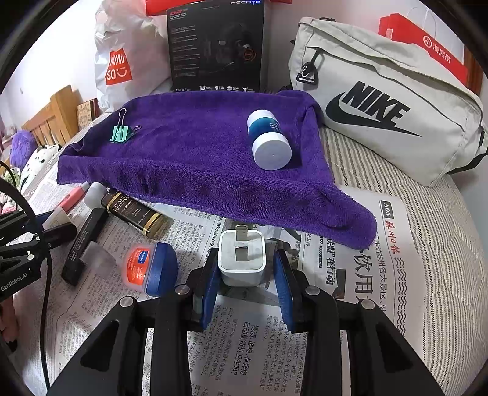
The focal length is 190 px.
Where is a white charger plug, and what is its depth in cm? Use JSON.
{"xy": [242, 265], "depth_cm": 9.9}
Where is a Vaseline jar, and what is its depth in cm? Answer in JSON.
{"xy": [149, 270], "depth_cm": 9.8}
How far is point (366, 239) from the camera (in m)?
0.12
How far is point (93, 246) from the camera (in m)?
0.10
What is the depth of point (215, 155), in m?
0.20
